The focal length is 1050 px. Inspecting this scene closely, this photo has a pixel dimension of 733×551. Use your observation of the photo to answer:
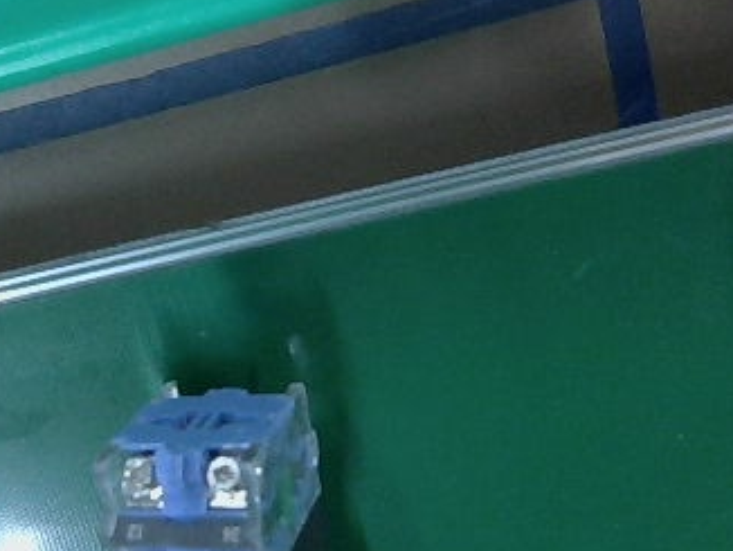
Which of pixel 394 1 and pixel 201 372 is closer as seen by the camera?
pixel 201 372

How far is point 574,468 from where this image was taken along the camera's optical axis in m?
0.212

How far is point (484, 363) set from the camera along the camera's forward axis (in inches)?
8.09

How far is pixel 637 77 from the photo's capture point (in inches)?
10.35

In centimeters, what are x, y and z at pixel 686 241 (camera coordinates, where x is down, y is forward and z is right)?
(-0.6, 20.2, 6.0)

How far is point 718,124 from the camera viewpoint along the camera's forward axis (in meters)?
0.202

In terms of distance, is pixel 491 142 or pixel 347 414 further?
pixel 491 142

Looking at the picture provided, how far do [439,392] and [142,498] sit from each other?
2.45 inches

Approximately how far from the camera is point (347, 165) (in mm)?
263

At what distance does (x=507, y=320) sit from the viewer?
0.204 meters

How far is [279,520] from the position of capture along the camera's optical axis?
0.183m

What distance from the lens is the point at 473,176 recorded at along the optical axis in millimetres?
205

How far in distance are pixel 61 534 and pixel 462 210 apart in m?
0.103

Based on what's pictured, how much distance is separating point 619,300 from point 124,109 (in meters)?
0.129

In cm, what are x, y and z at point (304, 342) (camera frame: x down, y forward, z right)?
(1.3, 20.3, -1.2)

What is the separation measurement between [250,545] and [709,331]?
98mm

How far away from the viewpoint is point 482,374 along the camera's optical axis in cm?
20.6

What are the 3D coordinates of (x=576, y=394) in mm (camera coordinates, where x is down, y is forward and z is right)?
(23, 208, 41)

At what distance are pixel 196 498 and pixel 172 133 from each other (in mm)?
113

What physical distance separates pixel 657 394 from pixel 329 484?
0.220 feet

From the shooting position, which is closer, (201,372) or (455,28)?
(201,372)
